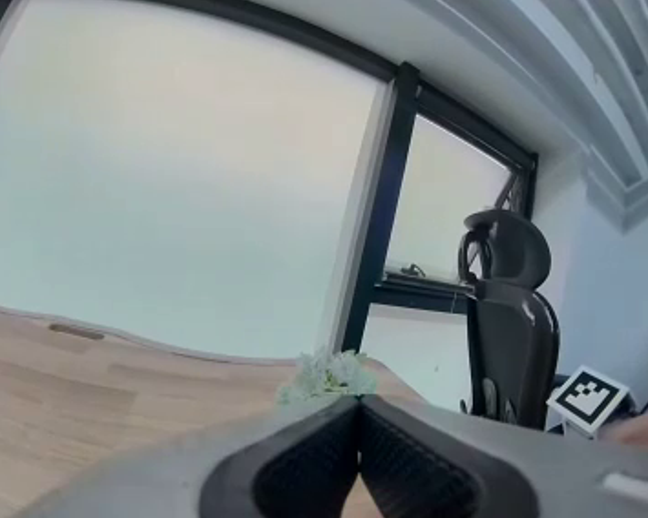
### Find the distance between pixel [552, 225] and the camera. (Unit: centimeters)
111.6 centimeters

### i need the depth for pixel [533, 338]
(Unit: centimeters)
33.5 centimeters

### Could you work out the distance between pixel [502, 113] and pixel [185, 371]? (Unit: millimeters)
1485 millimeters

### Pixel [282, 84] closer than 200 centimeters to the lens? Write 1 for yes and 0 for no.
1

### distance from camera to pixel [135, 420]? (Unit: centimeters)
29.4 centimeters

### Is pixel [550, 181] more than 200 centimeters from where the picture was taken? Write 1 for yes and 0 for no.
0

